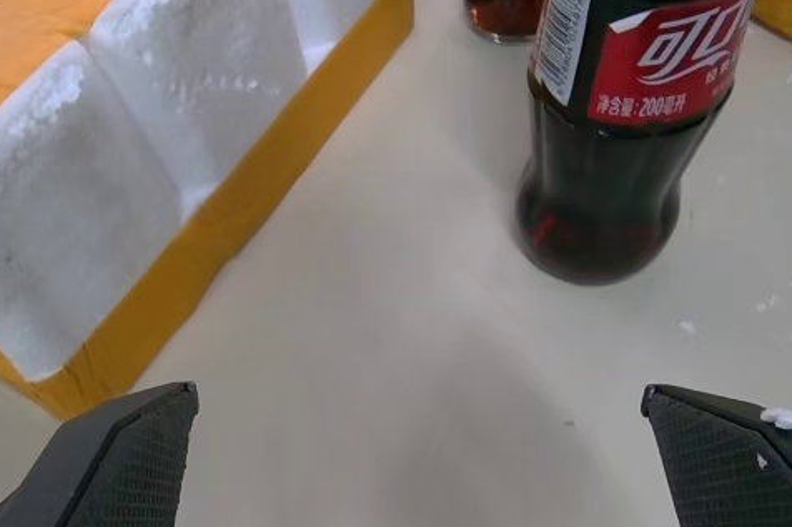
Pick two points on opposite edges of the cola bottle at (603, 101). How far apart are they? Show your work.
Physical span ≈ 4.9 cm
Opposite edges: (530, 83), (708, 128)
Span in the image = √((708 − 530)² + (128 − 83)²) = 184 px
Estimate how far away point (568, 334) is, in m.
0.229
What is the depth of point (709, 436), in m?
0.085
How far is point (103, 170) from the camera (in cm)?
20.4
